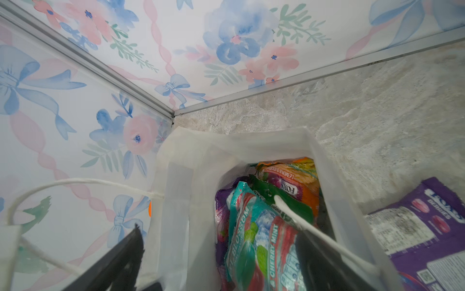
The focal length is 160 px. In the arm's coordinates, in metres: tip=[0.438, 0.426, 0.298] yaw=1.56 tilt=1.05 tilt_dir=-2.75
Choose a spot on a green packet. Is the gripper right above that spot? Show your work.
Green packet: at (265, 190)
Spot straight below the gripper: (268, 235)
Offset right in the image ≈ -0.013 m
Offset up in the image ≈ 0.049 m
Image right, in the arm's axes = (cos(yaw), sin(yaw)) = (cos(1.56), sin(1.56)) = (0.011, 1.000)
Image up, in the arm's axes = (-sin(yaw), cos(yaw)) = (-1.000, 0.011)
Move = offset right × image right + offset up × image up = -0.013 × (0.011, 1.000) + 0.049 × (-1.000, 0.011) = (-0.049, -0.012) m
Target = tip + move = (0.438, 0.426) + (-0.049, -0.012) = (0.389, 0.414) m
Distance to move = √((-0.049)² + (-0.012)²) = 0.050 m
Lined up (within 0.02 m)? 0.050 ≥ 0.02, so no
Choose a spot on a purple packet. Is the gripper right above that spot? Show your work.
Purple packet: at (412, 232)
Spot straight below the gripper: (268, 235)
Offset right in the image ≈ 0.136 m
Offset up in the image ≈ 0.001 m
Image right, in the arm's axes = (cos(yaw), sin(yaw)) = (cos(1.56), sin(1.56)) = (0.011, 1.000)
Image up, in the arm's axes = (-sin(yaw), cos(yaw)) = (-1.000, 0.011)
Move = offset right × image right + offset up × image up = 0.136 × (0.011, 1.000) + 0.001 × (-1.000, 0.011) = (0.000, 0.136) m
Target = tip + move = (0.438, 0.426) + (0.000, 0.136) = (0.438, 0.562) m
Distance to move = √(0.000² + 0.136²) = 0.136 m
Lined up (within 0.02 m)? 0.136 ≥ 0.02, so no
